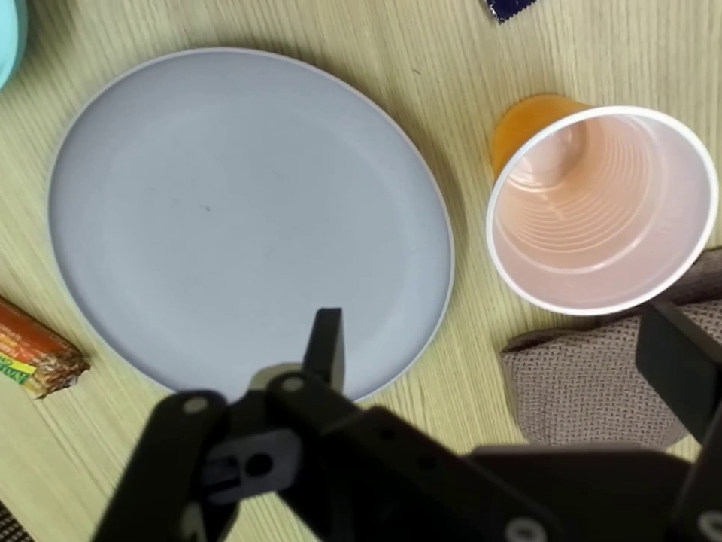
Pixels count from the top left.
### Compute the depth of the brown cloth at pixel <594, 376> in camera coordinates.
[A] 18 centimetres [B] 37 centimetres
[B]

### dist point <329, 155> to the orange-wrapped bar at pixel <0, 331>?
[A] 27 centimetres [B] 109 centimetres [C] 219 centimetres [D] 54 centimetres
[A]

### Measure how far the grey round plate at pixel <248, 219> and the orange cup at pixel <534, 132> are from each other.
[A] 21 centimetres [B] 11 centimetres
[A]

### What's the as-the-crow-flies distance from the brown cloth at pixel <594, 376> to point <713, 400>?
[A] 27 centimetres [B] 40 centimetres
[A]

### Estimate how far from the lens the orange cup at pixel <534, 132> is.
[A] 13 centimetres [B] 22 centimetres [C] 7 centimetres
[B]

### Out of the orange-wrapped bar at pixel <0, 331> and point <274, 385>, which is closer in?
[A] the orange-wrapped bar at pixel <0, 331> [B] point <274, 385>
[B]

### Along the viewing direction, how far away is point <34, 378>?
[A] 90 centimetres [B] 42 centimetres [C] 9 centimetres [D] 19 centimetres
[B]

